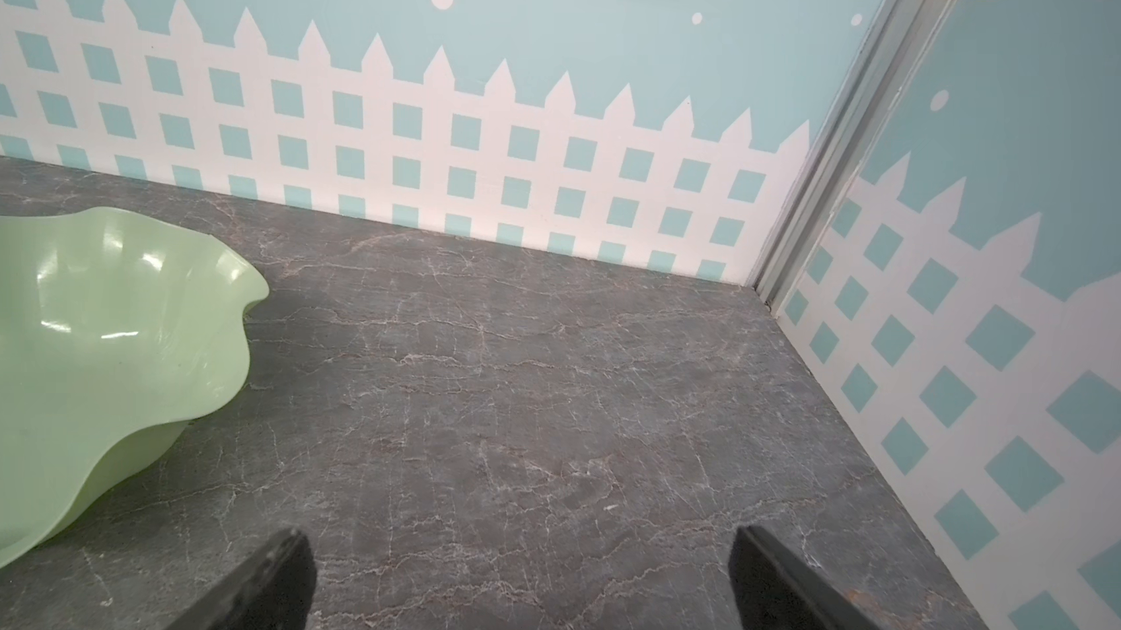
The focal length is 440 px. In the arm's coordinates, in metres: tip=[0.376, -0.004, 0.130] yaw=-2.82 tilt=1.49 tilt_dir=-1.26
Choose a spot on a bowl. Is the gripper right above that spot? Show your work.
Bowl: pixel (69, 339)
Going straight down, the gripper lands: below the image
Offset right in the image ~ -0.263 m
Offset up in the image ~ 0.163 m
Image right, in the arm's axes = (cos(yaw), sin(yaw)) = (cos(-2.82), sin(-2.82)) = (-0.949, -0.316)
Image up, in the arm's axes = (-sin(yaw), cos(yaw)) = (0.316, -0.949)
Move = offset right * image right + offset up * image up = -0.263 * (-0.949, -0.316) + 0.163 * (0.316, -0.949) = (0.301, -0.072) m
Target = tip + move = (0.376, -0.004) + (0.301, -0.072) = (0.677, -0.076) m
Length of the move = sqrt(0.301**2 + (-0.072)**2) = 0.309 m
Lined up (within 0.02 m)? 0.309 >= 0.02, so no
